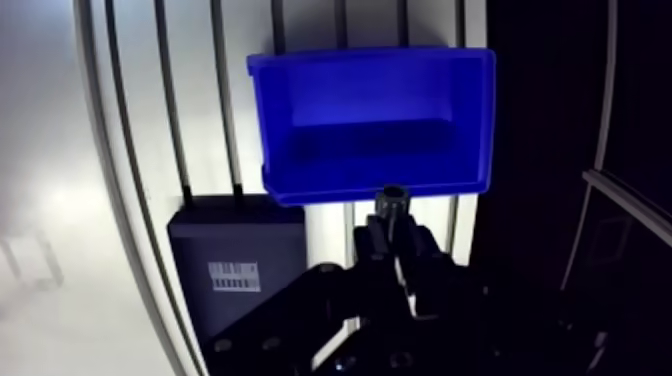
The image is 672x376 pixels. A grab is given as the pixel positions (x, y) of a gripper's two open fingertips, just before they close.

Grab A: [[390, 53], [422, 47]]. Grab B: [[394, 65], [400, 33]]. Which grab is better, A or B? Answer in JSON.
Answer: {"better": "B", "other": "too_narrow"}

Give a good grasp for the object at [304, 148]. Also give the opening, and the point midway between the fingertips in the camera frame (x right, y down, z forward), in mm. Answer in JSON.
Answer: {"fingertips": [[375, 15], [375, 87]], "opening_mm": 51, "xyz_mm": [37, -97, 251]}

